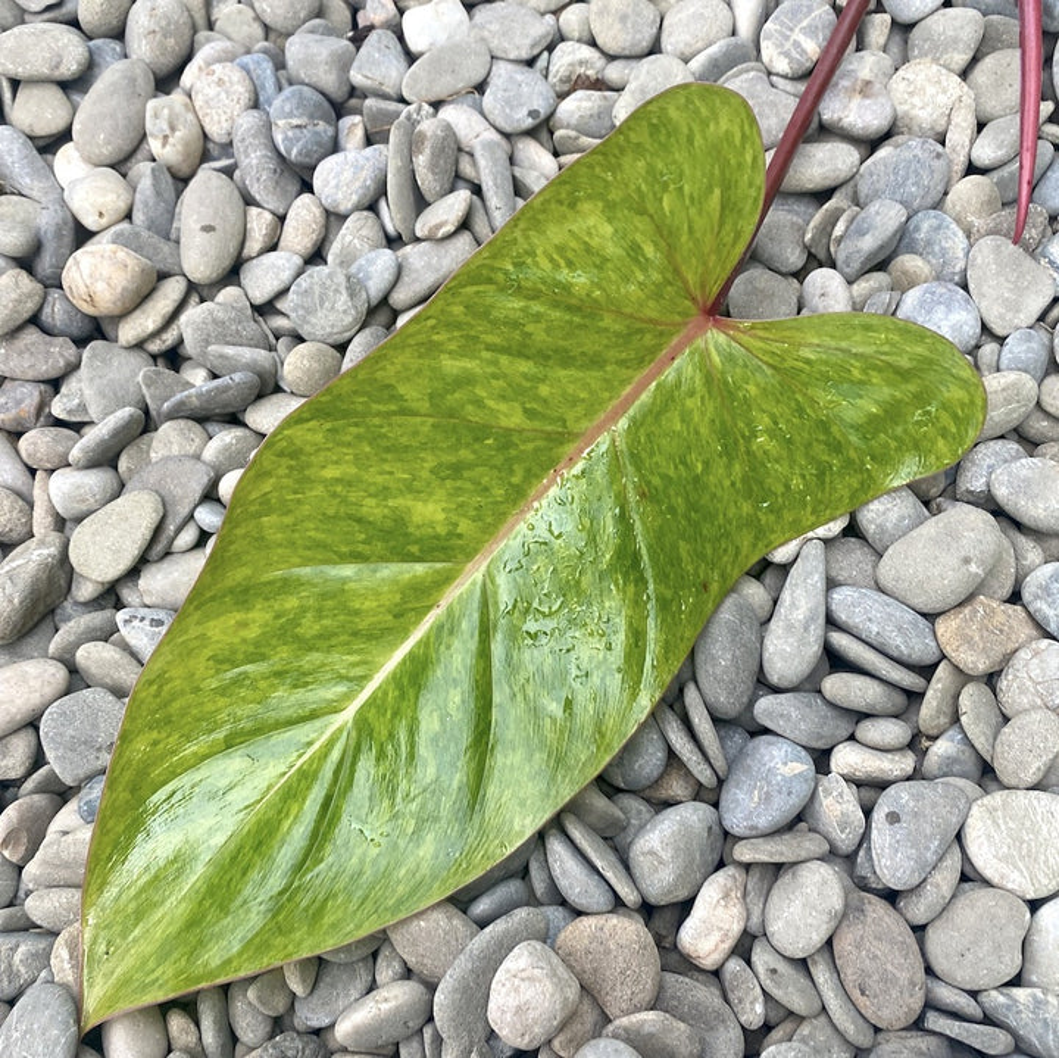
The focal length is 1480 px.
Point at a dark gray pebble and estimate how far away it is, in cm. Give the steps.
Position in the image: (884, 624)
Edges: (828, 592), (940, 657)
Apparent size = sqrt((940 - 828)^2 + (657 - 592)^2) = 129 px
Real size: about 3.4 cm
Distance = focal length * real size / apparent size = 1480 * 3.4 / 129 = 39.0 cm
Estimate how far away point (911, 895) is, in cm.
36.6
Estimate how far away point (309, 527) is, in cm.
37.0
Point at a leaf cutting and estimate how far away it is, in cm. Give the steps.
Position in the image: (487, 564)
Edges: (83, 1020), (759, 144)
Apparent size = sqrt((759 - 83)^2 + (1020 - 144)^2) = 1107 px
Real size: about 27.7 cm
Distance = focal length * real size / apparent size = 1480 * 27.7 / 1107 = 37.0 cm
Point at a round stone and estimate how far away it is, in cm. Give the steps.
Position in the image: (940, 559)
Edges: (887, 593), (995, 526)
Apparent size = sqrt((995 - 887)^2 + (593 - 526)^2) = 127 px
Real size: about 3.3 cm
Distance = focal length * real size / apparent size = 1480 * 3.3 / 127 = 38.5 cm
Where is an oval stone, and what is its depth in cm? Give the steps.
Position in the image: (880, 963)
Edges: (856, 893), (902, 1027)
Apparent size = sqrt((902 - 856)^2 + (1027 - 893)^2) = 142 px
Real size: about 3.4 cm
Distance = focal length * real size / apparent size = 1480 * 3.4 / 142 = 35.4 cm
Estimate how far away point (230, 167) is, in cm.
47.4
